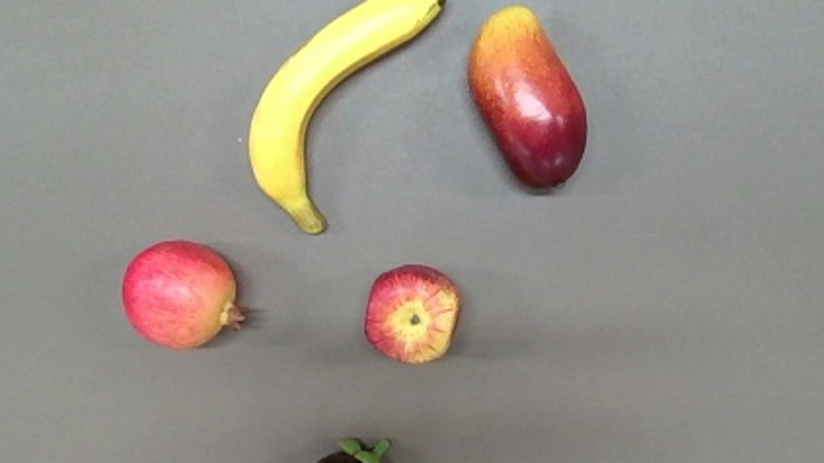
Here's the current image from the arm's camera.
depth from camera for the banana seen at 388,20
(in mm) Roughly is fine. Answer: 501mm.
what is distance of the red fruit seen at 176,284 to the camera
(in mm) Roughly is fine. Answer: 508mm.
For my lab report, what is the width of the red fruit seen at 176,284? (in mm) Roughly is fine. Answer: 75mm.
